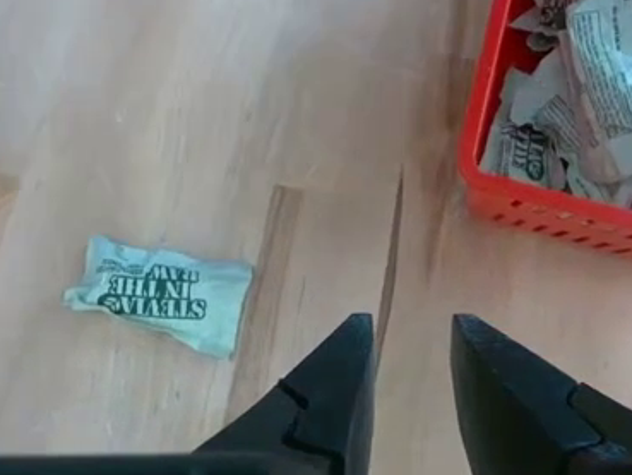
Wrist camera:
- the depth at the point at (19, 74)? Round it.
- 0.22 meters
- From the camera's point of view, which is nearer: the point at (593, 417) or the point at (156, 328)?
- The point at (593, 417)
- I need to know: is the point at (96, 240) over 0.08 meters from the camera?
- Yes
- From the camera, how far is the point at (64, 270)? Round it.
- 0.19 meters
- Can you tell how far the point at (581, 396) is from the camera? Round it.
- 0.07 meters
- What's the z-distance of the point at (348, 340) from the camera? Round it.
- 0.09 meters
